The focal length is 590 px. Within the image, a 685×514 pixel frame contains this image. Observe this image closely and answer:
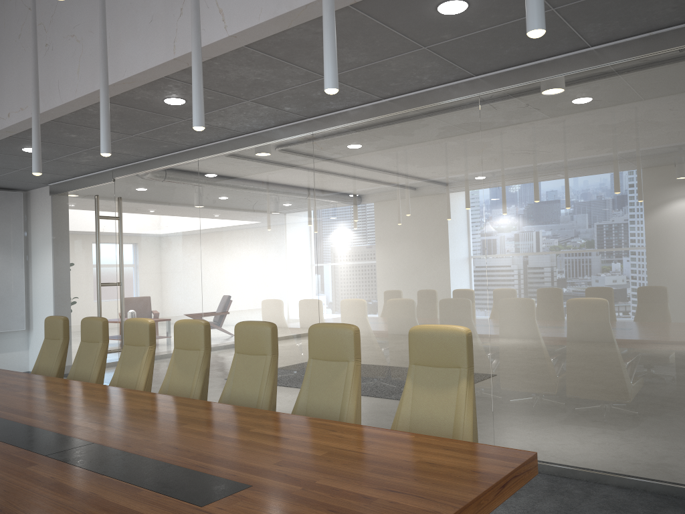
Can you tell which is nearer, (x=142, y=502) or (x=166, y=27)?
(x=142, y=502)

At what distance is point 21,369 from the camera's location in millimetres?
10732

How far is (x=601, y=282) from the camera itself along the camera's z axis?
4762 mm

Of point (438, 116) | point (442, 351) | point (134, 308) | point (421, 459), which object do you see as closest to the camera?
point (421, 459)

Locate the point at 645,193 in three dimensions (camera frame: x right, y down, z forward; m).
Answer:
(2.33, -0.49, 4.56)

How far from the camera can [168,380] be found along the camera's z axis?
5.20 m

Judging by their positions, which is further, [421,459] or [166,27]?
[166,27]

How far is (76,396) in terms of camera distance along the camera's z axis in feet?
14.8

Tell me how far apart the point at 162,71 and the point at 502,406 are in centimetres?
411

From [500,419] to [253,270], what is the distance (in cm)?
339

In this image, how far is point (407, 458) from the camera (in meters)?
2.71

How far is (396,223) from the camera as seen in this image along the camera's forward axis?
595 cm

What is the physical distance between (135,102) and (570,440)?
5018mm

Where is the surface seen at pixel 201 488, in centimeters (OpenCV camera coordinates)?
(-58, 94, 242)

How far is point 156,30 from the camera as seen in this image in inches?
189

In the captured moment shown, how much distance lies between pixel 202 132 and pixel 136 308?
10.1 feet

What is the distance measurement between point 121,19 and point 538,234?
13.2ft

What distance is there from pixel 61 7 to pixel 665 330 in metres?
6.09

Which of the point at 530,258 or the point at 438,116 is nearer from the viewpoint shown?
the point at 530,258

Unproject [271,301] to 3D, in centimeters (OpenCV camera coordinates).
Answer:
(-84, 53, 702)

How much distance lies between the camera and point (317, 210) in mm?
6587

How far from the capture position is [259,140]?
711 cm

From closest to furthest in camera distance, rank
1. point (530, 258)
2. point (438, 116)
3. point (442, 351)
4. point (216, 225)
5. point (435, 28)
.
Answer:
point (442, 351) → point (435, 28) → point (530, 258) → point (438, 116) → point (216, 225)
